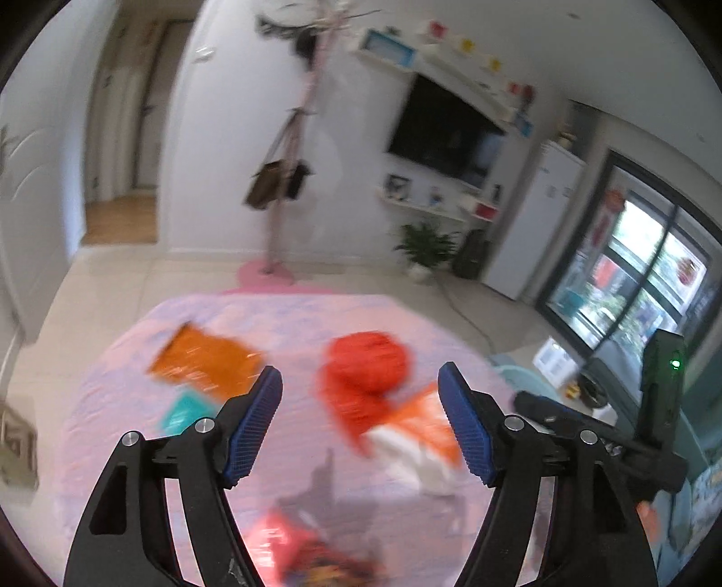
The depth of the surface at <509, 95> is 64in.
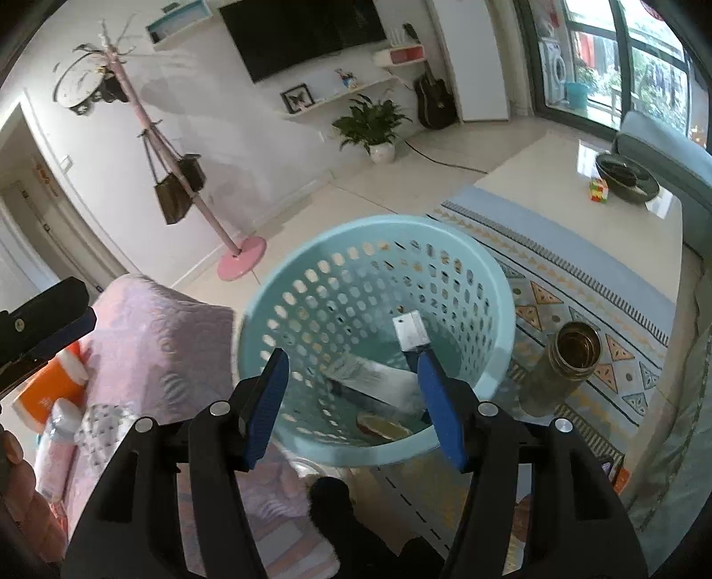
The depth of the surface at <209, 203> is 59in.
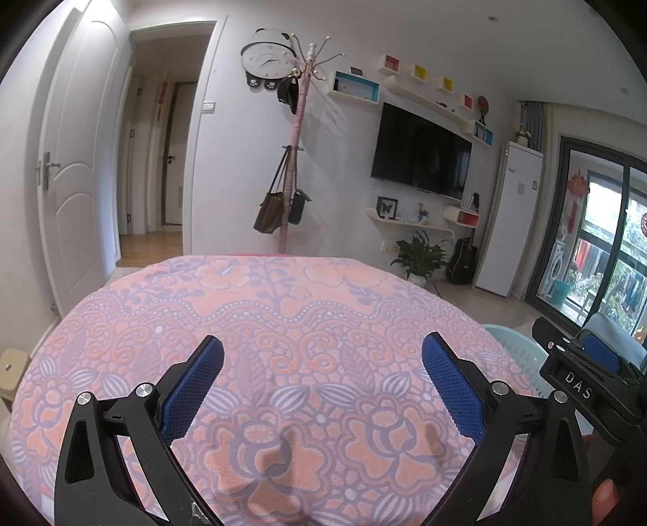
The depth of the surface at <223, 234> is 65in.
